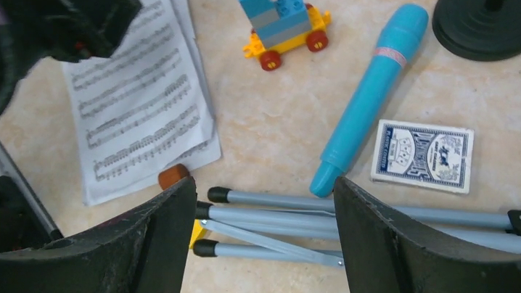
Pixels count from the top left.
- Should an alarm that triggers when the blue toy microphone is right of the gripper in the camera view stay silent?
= no
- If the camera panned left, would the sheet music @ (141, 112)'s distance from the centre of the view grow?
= no
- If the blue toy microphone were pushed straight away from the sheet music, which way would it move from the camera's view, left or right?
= right
